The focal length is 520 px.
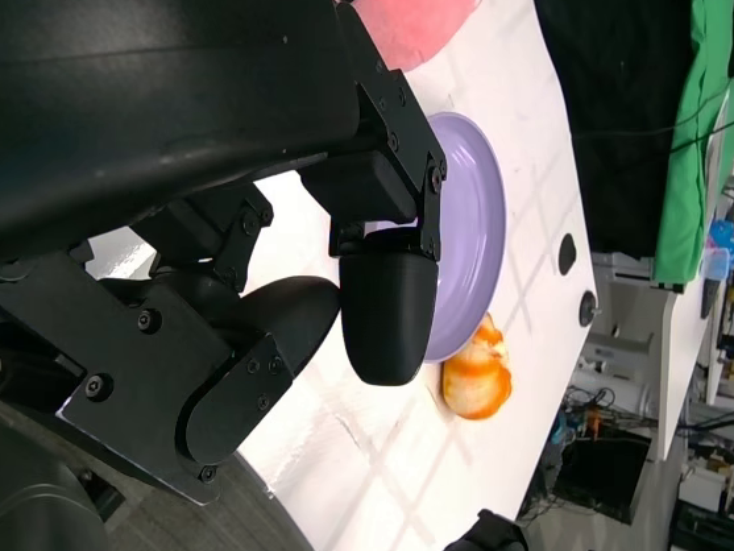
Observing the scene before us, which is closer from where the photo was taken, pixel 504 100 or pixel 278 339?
pixel 278 339

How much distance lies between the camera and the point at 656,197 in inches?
36.55

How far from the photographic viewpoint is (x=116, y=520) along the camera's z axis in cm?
99.0

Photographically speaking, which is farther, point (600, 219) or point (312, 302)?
point (600, 219)

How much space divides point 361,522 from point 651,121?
783 millimetres

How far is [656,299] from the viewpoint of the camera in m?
1.126

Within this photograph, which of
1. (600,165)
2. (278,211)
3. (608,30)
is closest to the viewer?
(278,211)

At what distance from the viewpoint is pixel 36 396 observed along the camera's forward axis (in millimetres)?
75

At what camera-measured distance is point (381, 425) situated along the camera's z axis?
0.422 meters

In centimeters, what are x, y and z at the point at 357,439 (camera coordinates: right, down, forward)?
(-0.7, 12.6, 40.0)

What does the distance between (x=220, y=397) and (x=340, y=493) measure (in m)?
0.329

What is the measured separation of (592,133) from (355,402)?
2.441 ft

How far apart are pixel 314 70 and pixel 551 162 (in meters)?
0.599

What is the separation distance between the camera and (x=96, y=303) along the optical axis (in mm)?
76

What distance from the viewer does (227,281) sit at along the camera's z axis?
124 mm

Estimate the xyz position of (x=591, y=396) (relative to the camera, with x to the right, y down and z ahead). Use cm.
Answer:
(118.8, 64.1, 275.7)

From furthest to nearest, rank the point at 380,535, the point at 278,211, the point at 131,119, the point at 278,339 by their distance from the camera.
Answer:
the point at 380,535 > the point at 278,211 > the point at 278,339 > the point at 131,119

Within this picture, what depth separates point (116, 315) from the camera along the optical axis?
0.079m

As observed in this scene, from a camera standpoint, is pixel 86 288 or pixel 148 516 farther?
pixel 148 516

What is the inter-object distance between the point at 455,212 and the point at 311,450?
0.763 feet

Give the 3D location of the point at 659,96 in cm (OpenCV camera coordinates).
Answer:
(46.3, -28.3, 82.0)

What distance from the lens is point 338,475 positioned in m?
0.387
